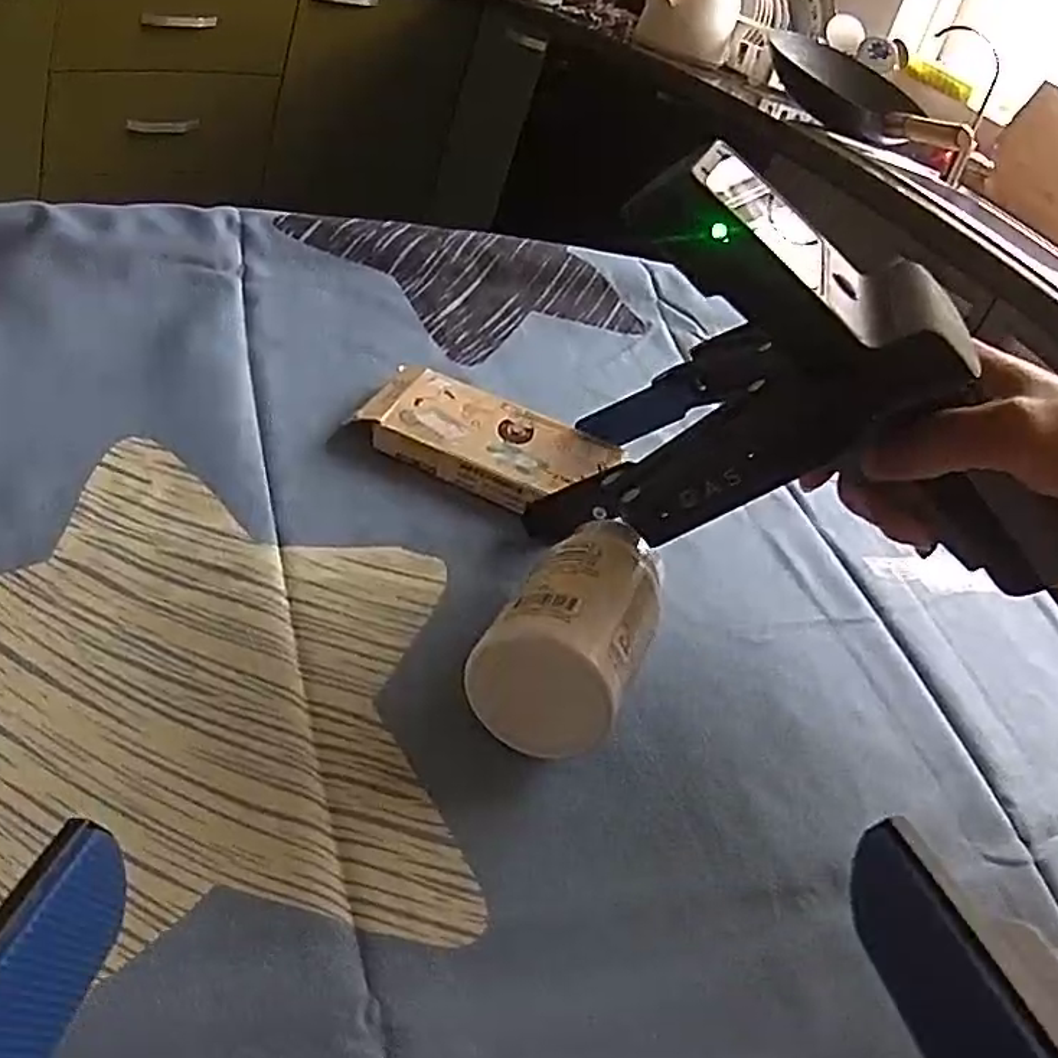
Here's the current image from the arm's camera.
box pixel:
(479, 433)
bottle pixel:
(567, 647)
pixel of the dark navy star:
(479, 286)
